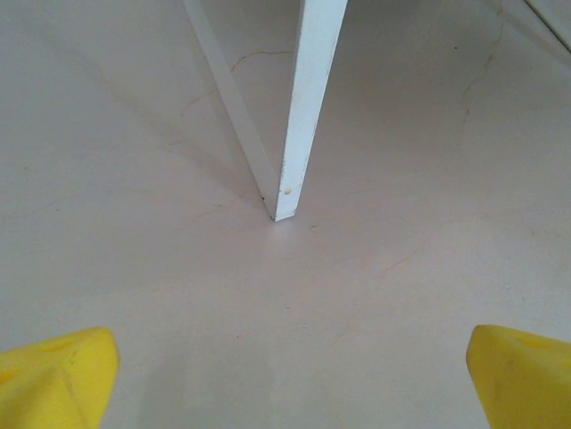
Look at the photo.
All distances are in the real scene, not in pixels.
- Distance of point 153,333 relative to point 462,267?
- It's about 16 cm.
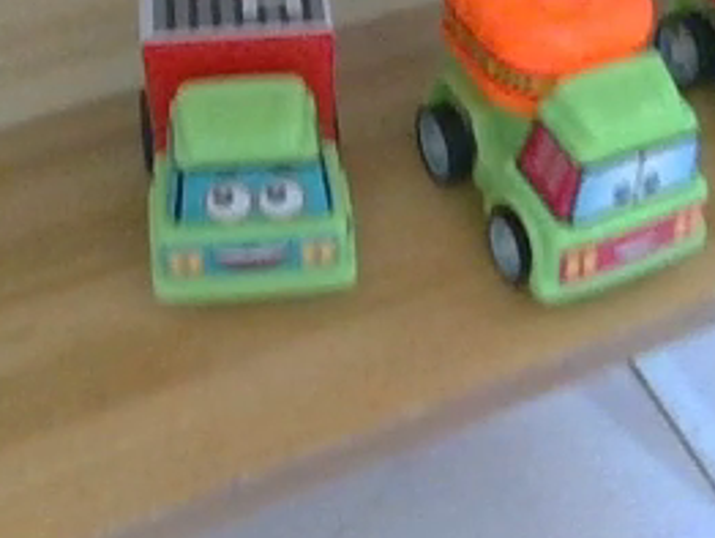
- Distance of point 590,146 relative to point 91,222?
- It's about 8 cm.
